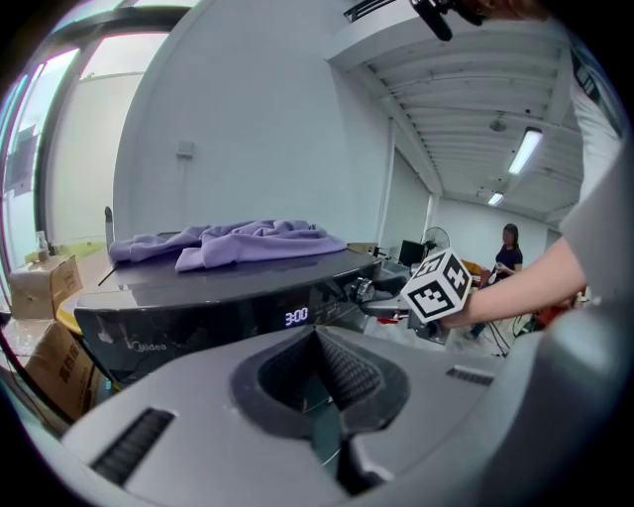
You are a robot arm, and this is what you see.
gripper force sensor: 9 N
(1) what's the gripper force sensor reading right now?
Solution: the gripper force sensor reads 9 N.
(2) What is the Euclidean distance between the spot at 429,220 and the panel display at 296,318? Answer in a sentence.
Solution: The 3D distance between the spot at 429,220 and the panel display at 296,318 comes to 5.14 metres.
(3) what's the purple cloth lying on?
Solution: it's lying on top of the dark midea appliance.
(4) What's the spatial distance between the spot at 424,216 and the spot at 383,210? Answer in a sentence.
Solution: In the real scene, the spot at 424,216 and the spot at 383,210 are separated by 3.10 metres, point to point.
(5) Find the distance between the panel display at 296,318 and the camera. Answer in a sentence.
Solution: As far as I can tell, the panel display at 296,318 is 0.21 metres from the camera.
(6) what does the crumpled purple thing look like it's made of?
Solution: it looks like it's made of soft fabric.
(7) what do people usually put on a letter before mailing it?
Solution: a postage stamp
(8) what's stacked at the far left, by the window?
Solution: those are cardboard boxes.
